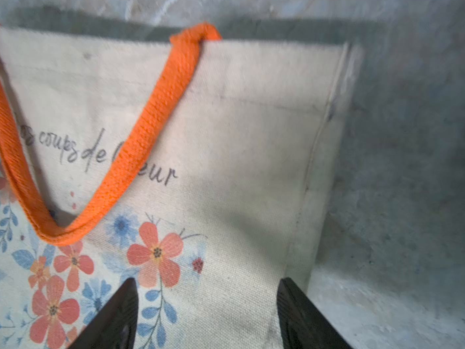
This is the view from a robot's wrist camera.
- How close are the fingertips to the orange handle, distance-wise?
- 0.101 metres
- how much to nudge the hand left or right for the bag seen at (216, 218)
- 0.007 metres right
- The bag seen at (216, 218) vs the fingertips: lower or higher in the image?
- higher
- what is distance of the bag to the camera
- 0.129 metres
